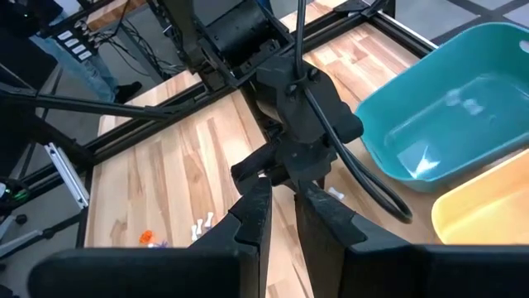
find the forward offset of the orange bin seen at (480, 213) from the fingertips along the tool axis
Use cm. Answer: 17.2 cm
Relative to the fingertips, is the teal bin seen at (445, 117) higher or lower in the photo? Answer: Higher
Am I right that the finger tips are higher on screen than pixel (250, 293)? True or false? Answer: True
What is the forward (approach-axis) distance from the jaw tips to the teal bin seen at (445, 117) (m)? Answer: 0.298 m
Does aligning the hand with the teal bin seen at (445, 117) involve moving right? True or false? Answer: True
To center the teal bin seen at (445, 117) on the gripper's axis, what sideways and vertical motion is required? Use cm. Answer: 26.6 cm to the right, 4.3 cm down
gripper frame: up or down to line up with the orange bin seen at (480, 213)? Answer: Down
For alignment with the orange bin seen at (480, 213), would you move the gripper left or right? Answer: Right
